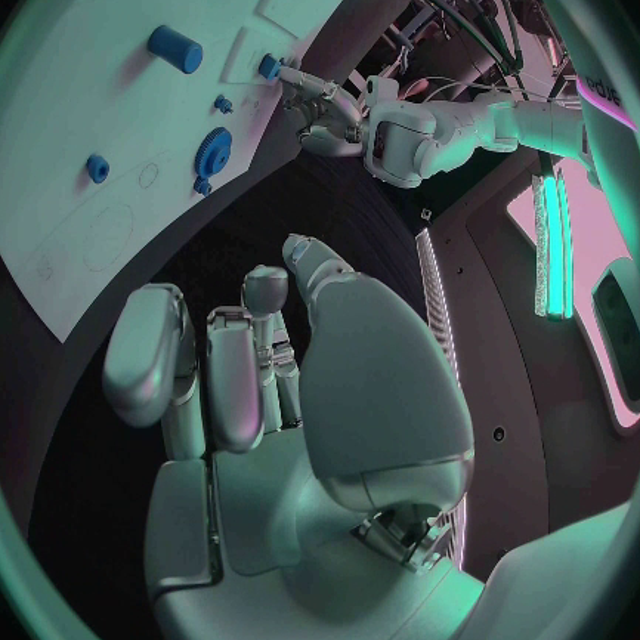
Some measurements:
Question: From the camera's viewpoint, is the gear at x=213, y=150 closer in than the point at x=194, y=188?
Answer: yes

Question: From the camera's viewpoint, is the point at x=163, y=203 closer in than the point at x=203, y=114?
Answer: no

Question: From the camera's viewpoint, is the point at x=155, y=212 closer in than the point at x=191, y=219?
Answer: yes

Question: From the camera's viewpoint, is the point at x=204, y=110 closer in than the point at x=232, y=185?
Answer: yes

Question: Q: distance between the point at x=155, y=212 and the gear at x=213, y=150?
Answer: 9.4 cm

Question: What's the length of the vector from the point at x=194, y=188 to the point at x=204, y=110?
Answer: 9.9 cm

